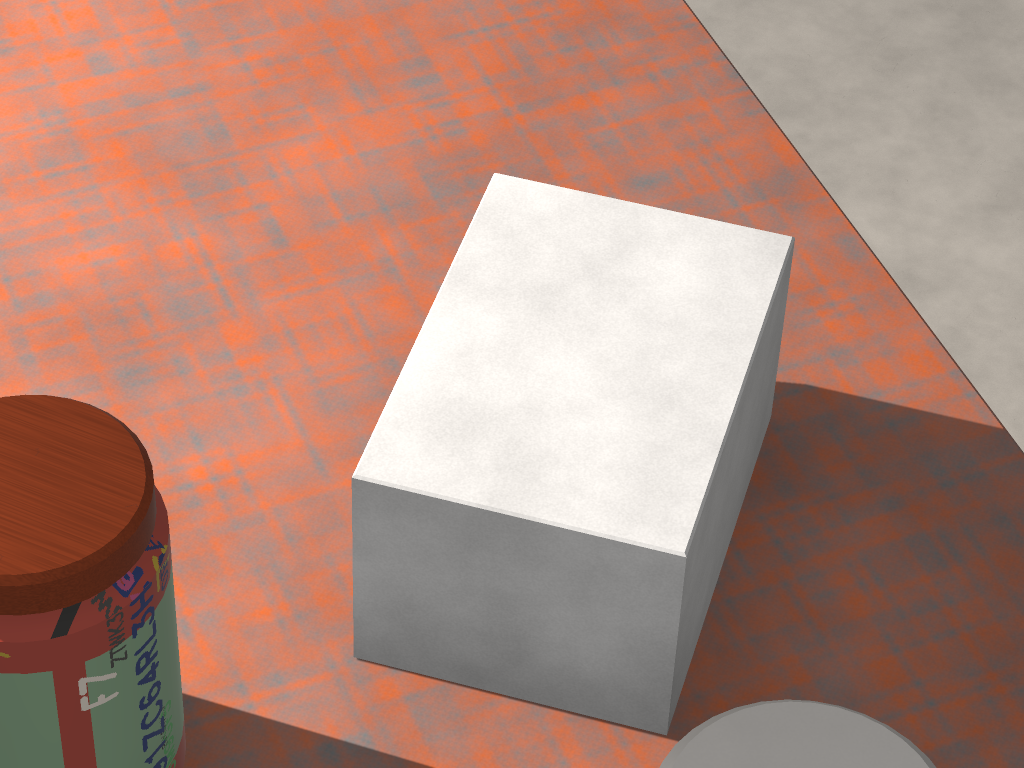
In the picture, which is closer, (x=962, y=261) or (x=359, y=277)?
(x=359, y=277)

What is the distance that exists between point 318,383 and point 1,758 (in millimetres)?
212

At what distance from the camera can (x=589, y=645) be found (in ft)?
2.647

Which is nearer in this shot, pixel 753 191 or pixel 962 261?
pixel 753 191

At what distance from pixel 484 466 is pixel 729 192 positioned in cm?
24.1

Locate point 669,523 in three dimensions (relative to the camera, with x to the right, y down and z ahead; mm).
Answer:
(43, 38, 778)

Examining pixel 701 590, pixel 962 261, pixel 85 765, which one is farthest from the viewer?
pixel 962 261

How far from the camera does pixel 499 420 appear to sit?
80.4 centimetres

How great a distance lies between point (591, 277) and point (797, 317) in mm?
128

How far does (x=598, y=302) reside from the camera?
840 mm

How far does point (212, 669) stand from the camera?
83.7cm

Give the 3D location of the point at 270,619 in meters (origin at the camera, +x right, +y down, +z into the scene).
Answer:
(-0.072, 0.070, 0.852)

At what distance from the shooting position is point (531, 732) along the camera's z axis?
82.4 centimetres

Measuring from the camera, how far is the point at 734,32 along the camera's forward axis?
2.157 metres

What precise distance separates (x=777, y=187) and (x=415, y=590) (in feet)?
0.848

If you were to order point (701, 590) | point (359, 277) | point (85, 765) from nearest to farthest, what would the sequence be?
point (85, 765) → point (701, 590) → point (359, 277)

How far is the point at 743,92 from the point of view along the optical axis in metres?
1.039

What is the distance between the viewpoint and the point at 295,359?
0.932 meters

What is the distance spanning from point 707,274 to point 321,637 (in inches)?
6.22

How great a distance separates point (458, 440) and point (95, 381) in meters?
0.173

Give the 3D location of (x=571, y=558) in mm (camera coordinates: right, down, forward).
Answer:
(16, 48, 784)

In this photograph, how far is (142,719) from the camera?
2.496ft

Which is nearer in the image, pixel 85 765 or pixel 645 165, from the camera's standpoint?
pixel 85 765
